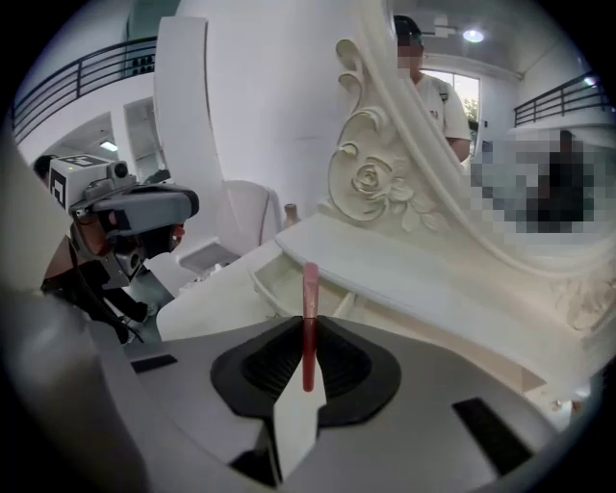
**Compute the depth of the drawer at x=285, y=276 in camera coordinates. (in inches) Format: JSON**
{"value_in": 11.0}

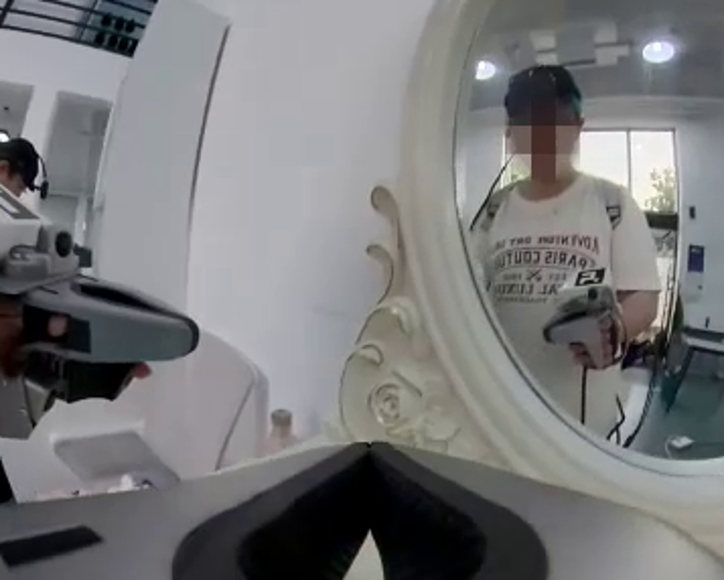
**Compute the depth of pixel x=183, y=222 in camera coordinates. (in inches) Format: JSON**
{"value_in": 34.4}

